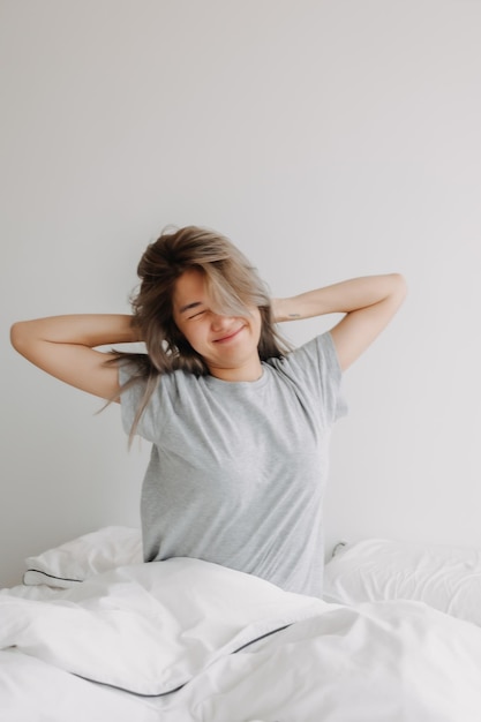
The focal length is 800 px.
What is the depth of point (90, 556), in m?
1.953
